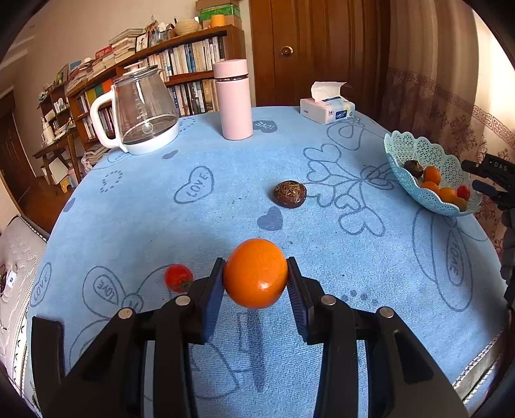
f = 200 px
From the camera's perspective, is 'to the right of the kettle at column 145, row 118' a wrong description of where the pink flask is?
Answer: no
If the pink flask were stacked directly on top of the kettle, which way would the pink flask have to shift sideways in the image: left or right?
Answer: left
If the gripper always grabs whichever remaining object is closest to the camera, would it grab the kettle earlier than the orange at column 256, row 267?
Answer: no
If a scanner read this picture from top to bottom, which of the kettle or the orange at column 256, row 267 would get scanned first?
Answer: the kettle
